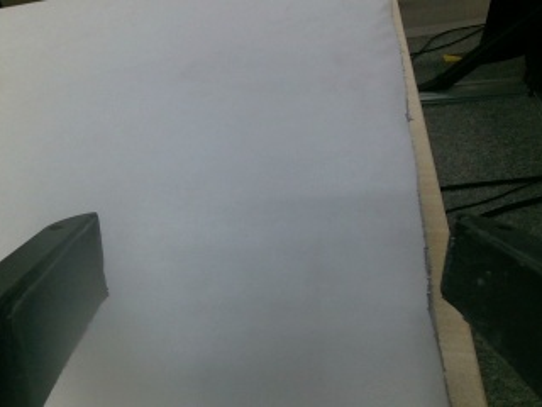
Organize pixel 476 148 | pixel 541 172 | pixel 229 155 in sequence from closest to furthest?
pixel 229 155 → pixel 541 172 → pixel 476 148

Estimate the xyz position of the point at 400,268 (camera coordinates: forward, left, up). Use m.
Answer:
(0.131, -0.044, -0.022)

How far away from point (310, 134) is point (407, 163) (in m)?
0.05

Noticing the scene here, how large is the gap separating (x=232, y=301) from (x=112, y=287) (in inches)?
1.94

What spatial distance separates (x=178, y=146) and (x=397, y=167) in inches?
4.25

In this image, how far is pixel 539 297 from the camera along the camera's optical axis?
7.3 cm

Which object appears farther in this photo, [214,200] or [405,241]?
[214,200]

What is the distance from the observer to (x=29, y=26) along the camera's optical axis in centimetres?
36.3

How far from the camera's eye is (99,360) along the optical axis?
121 millimetres

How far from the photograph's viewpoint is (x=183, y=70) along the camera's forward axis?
0.25 metres

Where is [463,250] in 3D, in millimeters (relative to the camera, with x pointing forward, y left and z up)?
(91, -45, -11)

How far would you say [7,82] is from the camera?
0.937ft

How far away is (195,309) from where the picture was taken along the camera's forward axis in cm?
12.9

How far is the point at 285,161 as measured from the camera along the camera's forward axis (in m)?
0.17

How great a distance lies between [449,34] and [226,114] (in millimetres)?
1769

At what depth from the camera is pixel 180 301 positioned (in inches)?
5.19

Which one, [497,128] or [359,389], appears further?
[497,128]

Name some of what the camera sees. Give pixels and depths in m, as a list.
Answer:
- dark floor (522, 144): 1.184 m
